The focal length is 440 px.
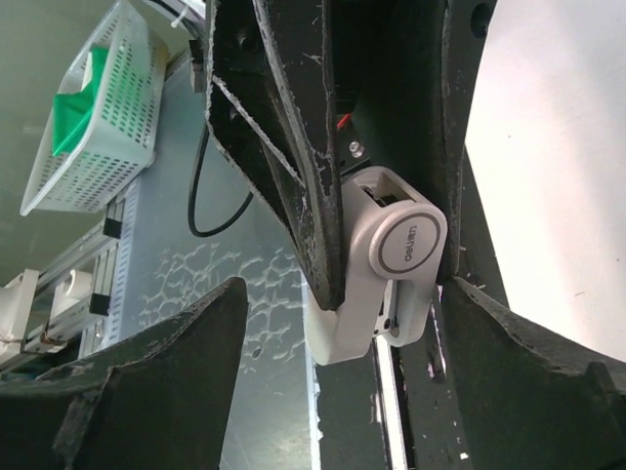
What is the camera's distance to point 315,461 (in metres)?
0.32

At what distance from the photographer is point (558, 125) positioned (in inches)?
10.67

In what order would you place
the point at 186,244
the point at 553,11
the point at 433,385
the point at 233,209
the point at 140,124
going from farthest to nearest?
the point at 140,124
the point at 186,244
the point at 233,209
the point at 553,11
the point at 433,385

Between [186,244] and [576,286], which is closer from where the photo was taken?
[576,286]

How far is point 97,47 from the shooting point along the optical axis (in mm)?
748

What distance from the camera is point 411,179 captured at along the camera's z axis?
14.2 centimetres

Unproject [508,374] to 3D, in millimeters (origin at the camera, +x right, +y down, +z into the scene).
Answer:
(40, 29, 87)

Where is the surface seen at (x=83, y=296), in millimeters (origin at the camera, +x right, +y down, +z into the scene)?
(-349, 93, 702)

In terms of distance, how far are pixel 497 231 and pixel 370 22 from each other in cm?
18.4

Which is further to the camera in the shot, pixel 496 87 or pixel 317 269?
pixel 496 87

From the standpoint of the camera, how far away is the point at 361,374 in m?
0.32

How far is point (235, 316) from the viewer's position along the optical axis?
0.13 meters

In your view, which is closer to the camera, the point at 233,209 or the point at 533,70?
the point at 533,70

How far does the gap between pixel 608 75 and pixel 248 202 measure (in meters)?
0.34

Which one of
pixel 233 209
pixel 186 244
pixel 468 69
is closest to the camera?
pixel 468 69

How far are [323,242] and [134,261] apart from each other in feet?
1.87

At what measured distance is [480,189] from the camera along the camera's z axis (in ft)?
0.98

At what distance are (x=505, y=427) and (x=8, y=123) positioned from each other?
4.758 feet

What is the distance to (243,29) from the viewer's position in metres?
0.13

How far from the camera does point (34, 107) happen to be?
1.20 m

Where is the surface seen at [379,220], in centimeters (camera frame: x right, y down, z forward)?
(1.8, -0.4, 11.7)

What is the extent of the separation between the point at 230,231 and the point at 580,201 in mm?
348

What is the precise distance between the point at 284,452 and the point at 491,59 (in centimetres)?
34.2
